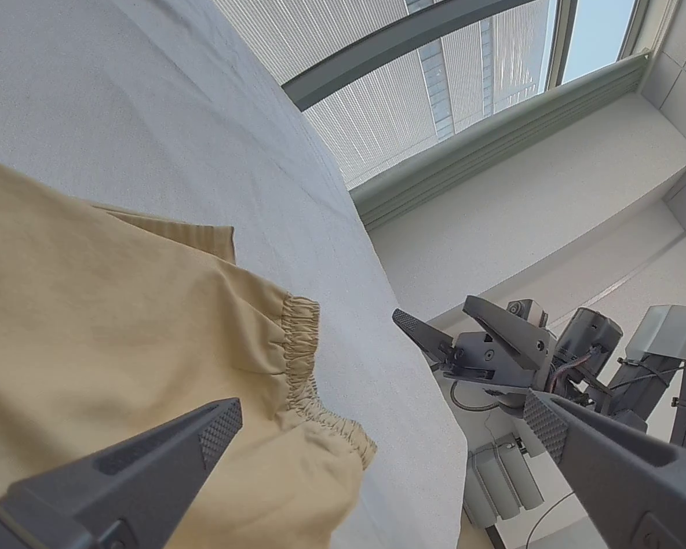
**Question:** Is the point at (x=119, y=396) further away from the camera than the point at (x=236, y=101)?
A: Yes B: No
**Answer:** B: No

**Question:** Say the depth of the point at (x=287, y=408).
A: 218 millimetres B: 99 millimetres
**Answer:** A: 218 millimetres

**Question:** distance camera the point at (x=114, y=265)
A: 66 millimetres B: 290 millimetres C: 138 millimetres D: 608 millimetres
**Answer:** C: 138 millimetres

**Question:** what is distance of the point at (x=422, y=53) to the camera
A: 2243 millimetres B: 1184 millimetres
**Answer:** B: 1184 millimetres

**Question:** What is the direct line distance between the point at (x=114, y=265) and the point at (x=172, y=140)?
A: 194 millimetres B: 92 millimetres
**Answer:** A: 194 millimetres

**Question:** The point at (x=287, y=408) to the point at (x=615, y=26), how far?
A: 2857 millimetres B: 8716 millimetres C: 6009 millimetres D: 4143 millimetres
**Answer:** A: 2857 millimetres

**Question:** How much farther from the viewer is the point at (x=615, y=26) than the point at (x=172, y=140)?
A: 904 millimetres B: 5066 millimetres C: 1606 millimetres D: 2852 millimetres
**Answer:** A: 904 millimetres

